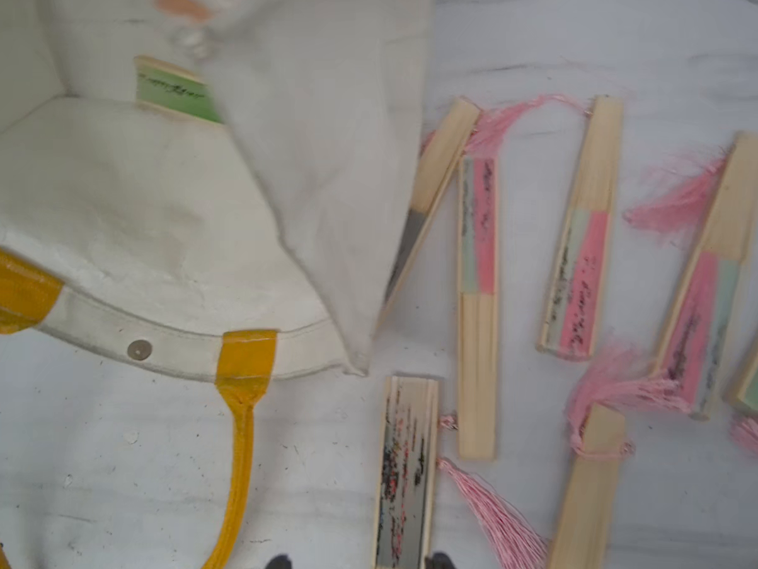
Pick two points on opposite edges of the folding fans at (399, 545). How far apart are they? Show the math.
Real size ≈ 3.1 cm
Edges: (374, 544), (427, 548)
Size in the image = √((427 − 374)² + (548 − 544)²) = 53 px
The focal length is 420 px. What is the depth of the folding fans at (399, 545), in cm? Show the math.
Depth = focal length × real size / size in the image = 420 × 3.1 / 53 = 24.6 cm
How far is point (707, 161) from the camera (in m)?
0.317
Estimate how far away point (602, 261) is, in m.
0.289
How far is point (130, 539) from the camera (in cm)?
27.1
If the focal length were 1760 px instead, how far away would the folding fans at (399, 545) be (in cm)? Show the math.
Depth = focal length × real size / size in the image = 1760 × 3.1 / 53 = 102.9 cm
